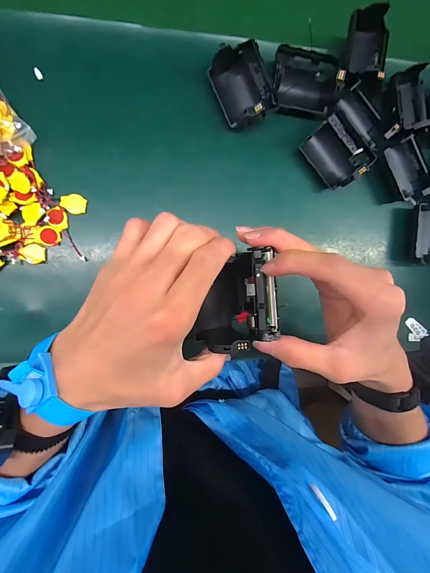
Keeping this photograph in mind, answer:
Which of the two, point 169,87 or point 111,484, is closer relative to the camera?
point 111,484

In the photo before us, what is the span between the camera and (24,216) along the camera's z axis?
28.3 centimetres

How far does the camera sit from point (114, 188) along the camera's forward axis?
0.992ft

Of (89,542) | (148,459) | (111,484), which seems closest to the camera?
(89,542)

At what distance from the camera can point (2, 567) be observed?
166mm

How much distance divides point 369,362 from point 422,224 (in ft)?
0.827

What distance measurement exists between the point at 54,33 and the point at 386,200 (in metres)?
0.409

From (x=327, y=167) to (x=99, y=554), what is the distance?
399mm

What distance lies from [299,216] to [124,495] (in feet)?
1.053

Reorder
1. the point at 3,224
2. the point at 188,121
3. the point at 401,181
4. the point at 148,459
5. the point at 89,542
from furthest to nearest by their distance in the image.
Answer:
the point at 401,181 → the point at 188,121 → the point at 3,224 → the point at 148,459 → the point at 89,542

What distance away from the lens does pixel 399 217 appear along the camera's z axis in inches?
14.08

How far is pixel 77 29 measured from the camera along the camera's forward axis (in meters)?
0.290

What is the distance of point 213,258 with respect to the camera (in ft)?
0.548

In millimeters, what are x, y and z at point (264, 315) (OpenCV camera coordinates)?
(36, 21, 207)

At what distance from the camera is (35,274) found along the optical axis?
29.3 centimetres

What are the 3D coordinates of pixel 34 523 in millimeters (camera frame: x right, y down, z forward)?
(-120, 157, 187)

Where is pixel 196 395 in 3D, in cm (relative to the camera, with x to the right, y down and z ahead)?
(-2.5, 15.0, 38.8)

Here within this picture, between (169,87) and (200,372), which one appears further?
(169,87)

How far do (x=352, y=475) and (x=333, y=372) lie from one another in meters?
0.108

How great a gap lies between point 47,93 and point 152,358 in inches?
11.74

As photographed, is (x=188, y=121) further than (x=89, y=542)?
Yes

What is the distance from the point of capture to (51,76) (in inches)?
11.27

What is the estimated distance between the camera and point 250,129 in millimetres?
320
